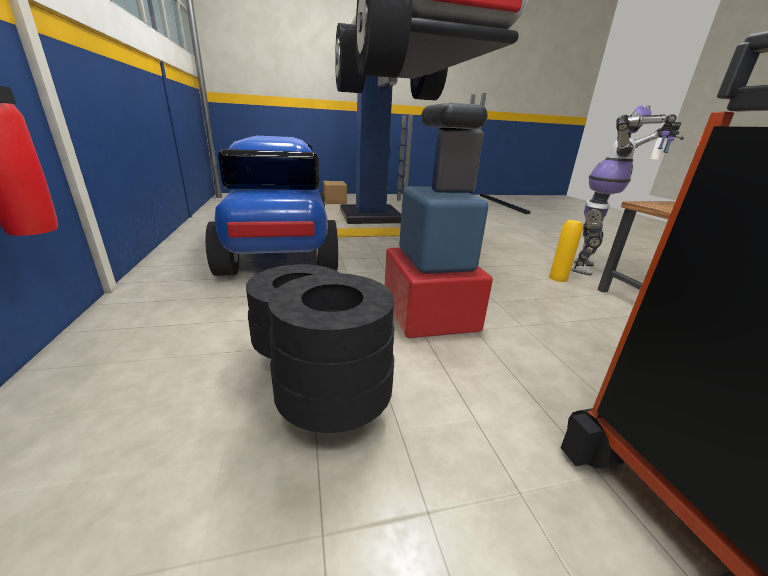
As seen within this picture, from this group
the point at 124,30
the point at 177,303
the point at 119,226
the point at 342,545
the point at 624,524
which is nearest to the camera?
the point at 342,545

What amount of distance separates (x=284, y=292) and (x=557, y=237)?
4.676 m

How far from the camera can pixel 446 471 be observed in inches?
58.35

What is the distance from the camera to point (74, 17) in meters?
2.556

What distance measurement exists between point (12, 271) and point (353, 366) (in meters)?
2.100

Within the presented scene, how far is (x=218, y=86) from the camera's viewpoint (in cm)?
611.5

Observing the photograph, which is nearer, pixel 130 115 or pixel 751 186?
pixel 751 186

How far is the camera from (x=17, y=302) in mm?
1944

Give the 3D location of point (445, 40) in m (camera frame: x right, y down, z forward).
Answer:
(0.428, -1.722, 2.387)

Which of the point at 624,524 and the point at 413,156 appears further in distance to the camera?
the point at 413,156

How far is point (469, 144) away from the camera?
2.208 meters

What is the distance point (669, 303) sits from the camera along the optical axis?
3.748ft

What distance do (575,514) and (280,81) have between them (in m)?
7.305

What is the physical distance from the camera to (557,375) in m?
2.114

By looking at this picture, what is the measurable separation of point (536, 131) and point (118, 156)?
7.859 metres

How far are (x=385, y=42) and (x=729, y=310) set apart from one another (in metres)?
2.280

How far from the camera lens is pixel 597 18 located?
707.4 cm

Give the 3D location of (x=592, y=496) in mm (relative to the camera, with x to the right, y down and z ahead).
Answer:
(857, 857, 1410)

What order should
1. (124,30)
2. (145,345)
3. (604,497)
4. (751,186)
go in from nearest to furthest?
(751,186) < (604,497) < (145,345) < (124,30)

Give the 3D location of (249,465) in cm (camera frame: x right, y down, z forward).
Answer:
(-57.4, 75.7, 146.4)

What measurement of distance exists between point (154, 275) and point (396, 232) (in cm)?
288.5

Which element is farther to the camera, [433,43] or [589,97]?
[589,97]

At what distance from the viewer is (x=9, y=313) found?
1.888 meters
